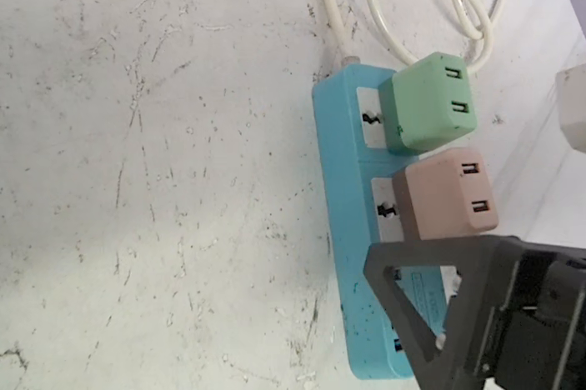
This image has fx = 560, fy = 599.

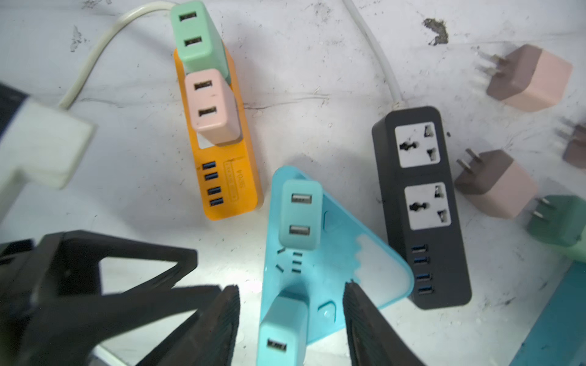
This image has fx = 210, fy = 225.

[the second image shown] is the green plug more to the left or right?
left
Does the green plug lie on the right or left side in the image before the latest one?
right
